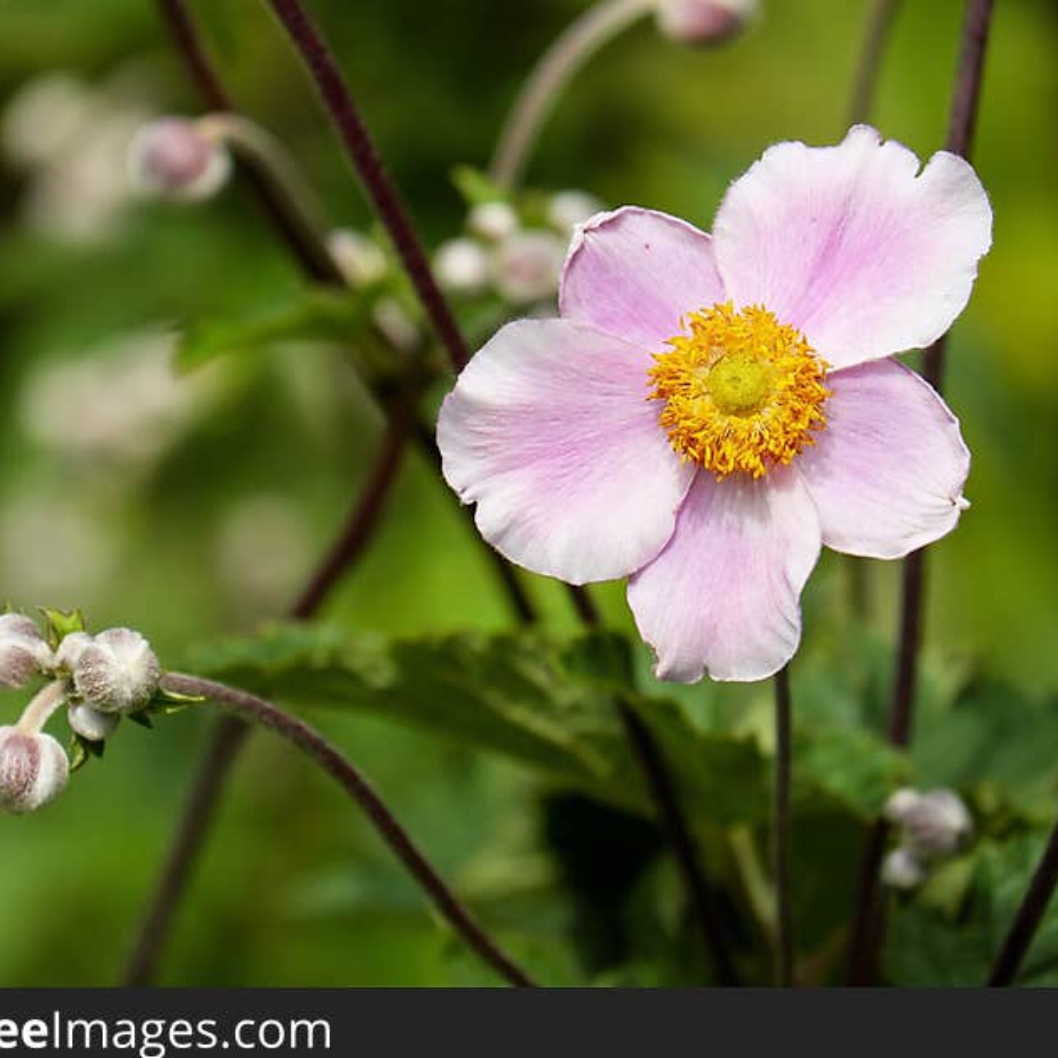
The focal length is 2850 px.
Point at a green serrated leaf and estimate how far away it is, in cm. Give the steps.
Pixel: (508, 707)
Edge pixels: (206, 651), (766, 772)
Size in the image = sqrt((766 - 206)^2 + (772 - 651)^2) = 573 px
Real size ≈ 7.2 cm
Distance from the camera = focal length * real size / size in the image = 2850 * 7.2 / 573 = 35.8 cm
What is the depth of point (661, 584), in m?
0.305
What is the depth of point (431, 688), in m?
0.358
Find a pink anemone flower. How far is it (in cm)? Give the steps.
Pixel: (732, 399)
Edge pixels: (535, 571), (974, 177)
Size in the image = sqrt((974 - 535)^2 + (571 - 177)^2) = 590 px
Real size ≈ 6.3 cm
Distance from the camera = focal length * real size / size in the image = 2850 * 6.3 / 590 = 30.4 cm
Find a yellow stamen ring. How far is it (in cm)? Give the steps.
Pixel: (739, 391)
Edge pixels: (668, 342), (813, 441)
Size in the image = sqrt((813 - 668)^2 + (441 - 342)^2) = 176 px
Real size ≈ 1.9 cm
Distance from the camera = focal length * real size / size in the image = 2850 * 1.9 / 176 = 30.8 cm
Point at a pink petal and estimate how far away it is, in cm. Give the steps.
Pixel: (855, 244)
Edge pixels: (714, 234), (986, 251)
Size in the image = sqrt((986 - 714)^2 + (251 - 234)^2) = 273 px
Real size ≈ 2.9 cm
Distance from the camera = focal length * real size / size in the image = 2850 * 2.9 / 273 = 30.3 cm
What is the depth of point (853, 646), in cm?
40.3
